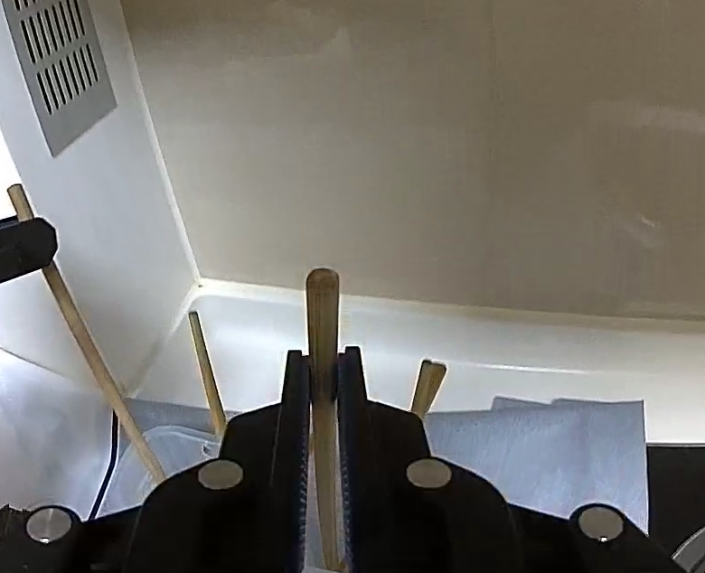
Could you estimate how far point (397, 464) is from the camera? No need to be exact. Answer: About 9 cm
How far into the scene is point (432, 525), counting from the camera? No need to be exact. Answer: About 8 cm
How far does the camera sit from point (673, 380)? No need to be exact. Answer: About 43 cm
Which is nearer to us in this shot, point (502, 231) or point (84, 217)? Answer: Point (84, 217)
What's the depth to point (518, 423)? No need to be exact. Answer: About 42 cm
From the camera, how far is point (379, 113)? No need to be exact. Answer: About 37 cm
